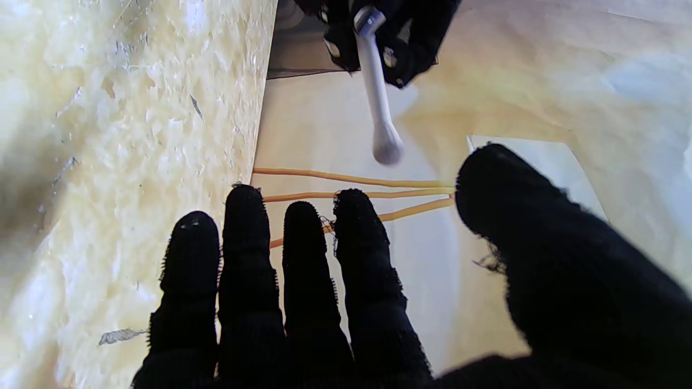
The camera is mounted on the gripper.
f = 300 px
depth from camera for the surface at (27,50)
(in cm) The surface at (27,50) sits about 14.7cm away.
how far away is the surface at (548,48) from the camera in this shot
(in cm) I'd estimate 63.0cm.
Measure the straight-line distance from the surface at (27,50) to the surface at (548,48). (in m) Somewhere around 0.822m.
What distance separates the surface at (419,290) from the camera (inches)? Approximately 16.7in.
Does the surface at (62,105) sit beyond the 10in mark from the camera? no
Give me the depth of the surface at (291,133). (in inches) The depth is 23.3in.
